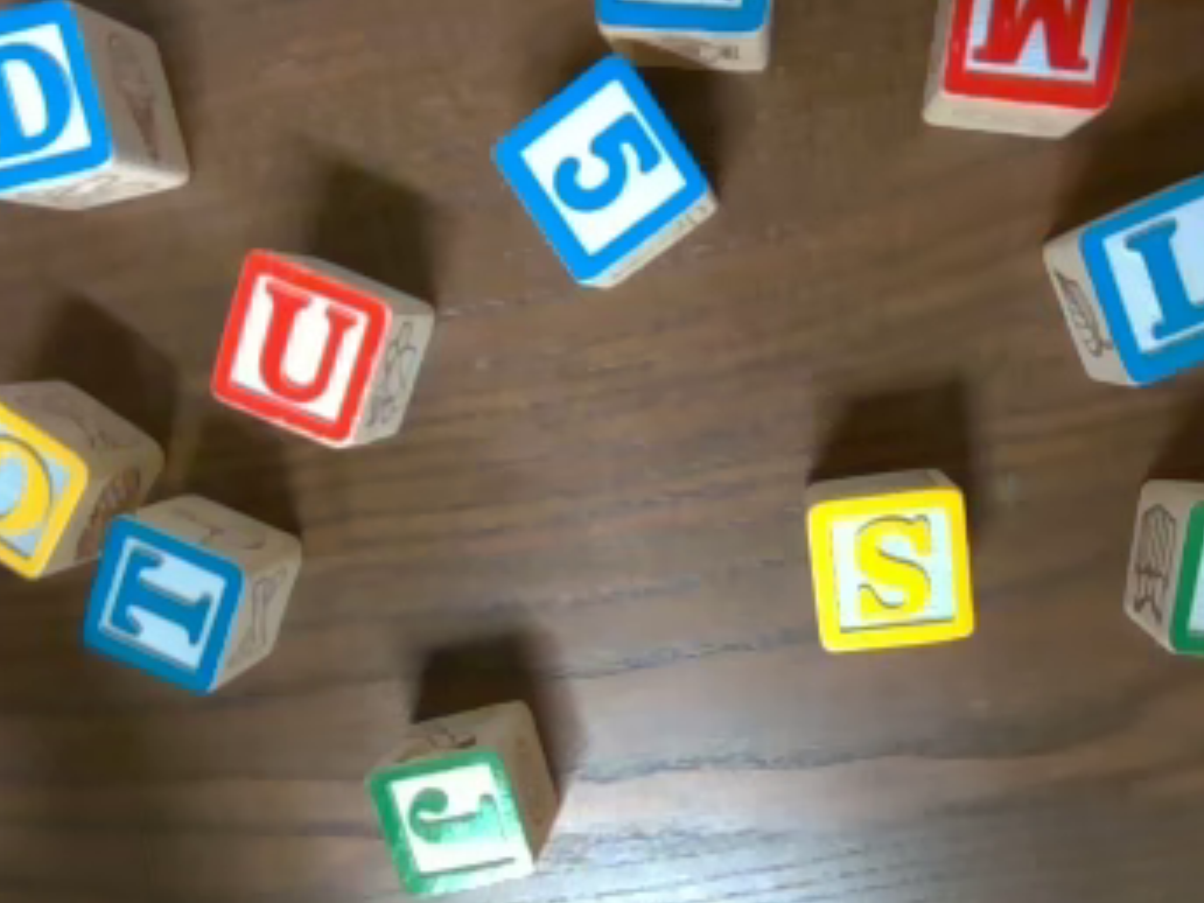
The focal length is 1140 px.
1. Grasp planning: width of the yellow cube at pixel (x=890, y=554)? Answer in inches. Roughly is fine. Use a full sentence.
Edge to edge, the yellow cube at pixel (x=890, y=554) spans 1 in.
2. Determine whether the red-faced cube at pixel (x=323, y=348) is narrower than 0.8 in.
No
